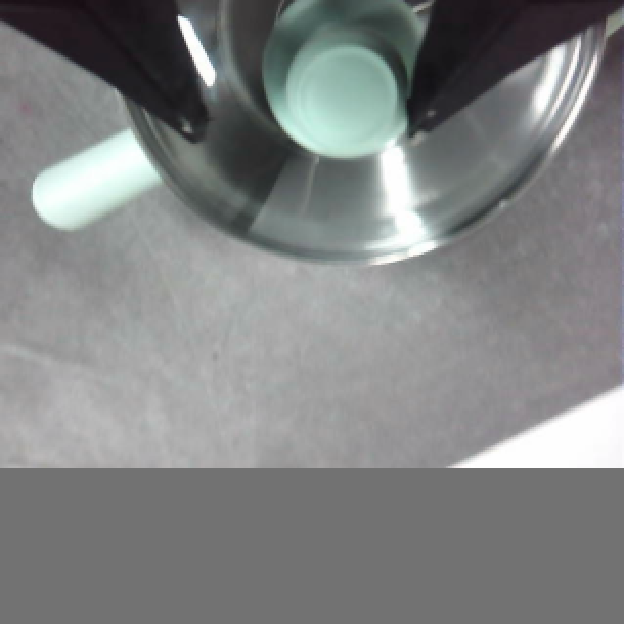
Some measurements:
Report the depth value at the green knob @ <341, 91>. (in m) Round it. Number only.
0.11

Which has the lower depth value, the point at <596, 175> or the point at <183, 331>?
point at <596, 175>

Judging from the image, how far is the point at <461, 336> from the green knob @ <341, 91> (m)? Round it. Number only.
0.33

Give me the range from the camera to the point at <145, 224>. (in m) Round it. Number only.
0.35

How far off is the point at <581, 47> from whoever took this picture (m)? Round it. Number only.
0.14

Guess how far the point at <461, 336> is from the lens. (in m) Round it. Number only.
0.39

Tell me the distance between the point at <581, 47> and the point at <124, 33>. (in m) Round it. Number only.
0.14

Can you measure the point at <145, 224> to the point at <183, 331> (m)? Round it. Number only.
0.11

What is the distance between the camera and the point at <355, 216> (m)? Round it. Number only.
0.18

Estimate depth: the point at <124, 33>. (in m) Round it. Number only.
0.08

